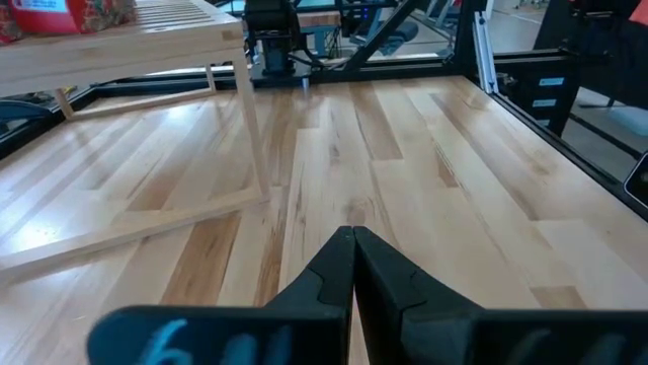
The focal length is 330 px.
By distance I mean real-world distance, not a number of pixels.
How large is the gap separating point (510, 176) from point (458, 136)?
0.328 feet

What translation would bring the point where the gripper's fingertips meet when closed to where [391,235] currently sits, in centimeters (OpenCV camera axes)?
(4.6, 2.4, 17.3)

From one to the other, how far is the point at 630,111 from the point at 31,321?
10.108 ft

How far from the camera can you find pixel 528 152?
1.261 ft

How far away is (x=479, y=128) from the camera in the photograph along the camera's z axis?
0.44 metres

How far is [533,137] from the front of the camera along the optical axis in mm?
414

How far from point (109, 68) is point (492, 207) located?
33.3 cm

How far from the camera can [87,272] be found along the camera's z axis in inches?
10.52

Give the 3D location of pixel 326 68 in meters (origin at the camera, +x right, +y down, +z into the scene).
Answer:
(0.000, -0.226, 0.634)

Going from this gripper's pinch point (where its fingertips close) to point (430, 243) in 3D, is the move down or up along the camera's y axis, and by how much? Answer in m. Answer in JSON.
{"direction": "down", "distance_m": 0.029}

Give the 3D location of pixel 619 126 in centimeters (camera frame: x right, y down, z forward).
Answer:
(183.9, -37.3, 203.9)

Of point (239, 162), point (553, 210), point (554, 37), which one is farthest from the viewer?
point (554, 37)

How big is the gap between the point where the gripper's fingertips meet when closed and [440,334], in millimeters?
64

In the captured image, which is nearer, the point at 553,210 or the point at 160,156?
the point at 553,210

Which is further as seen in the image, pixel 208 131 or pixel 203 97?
pixel 203 97

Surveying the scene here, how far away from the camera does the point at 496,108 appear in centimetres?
49.3

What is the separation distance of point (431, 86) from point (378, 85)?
0.314ft

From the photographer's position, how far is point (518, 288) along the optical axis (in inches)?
9.13

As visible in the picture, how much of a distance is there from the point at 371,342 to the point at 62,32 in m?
0.28

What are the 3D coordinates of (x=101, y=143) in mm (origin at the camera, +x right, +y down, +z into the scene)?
(-325, -61, 470)

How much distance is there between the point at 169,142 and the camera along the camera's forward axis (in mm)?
459

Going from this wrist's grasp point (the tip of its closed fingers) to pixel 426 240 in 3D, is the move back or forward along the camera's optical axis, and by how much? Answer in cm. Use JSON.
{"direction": "forward", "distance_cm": 16.6}

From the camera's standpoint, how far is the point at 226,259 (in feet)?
0.89

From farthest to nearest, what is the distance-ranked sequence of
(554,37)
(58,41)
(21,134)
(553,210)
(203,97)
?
1. (554,37)
2. (203,97)
3. (21,134)
4. (553,210)
5. (58,41)

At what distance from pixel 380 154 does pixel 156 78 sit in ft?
1.62

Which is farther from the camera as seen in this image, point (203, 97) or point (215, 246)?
point (203, 97)

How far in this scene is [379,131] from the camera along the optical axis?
1.485ft
